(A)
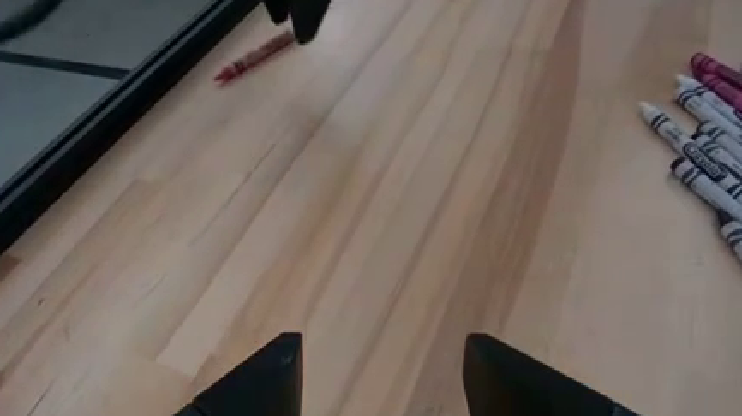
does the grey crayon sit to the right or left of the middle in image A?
right
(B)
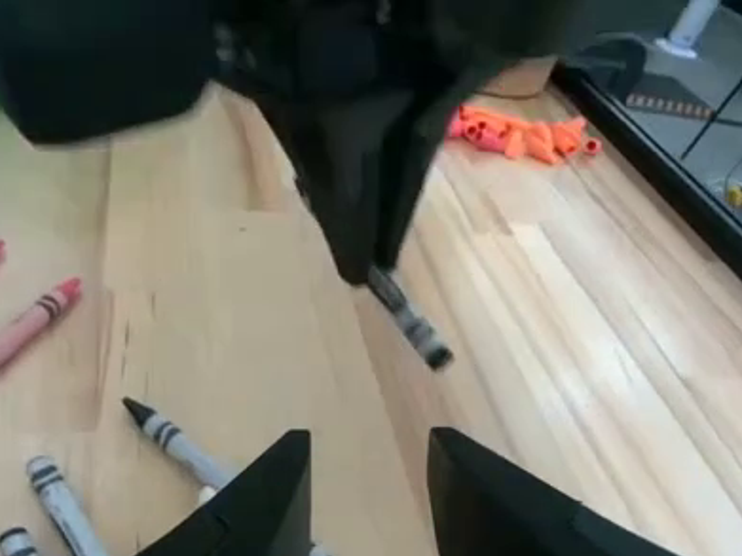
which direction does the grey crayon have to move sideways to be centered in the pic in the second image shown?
right
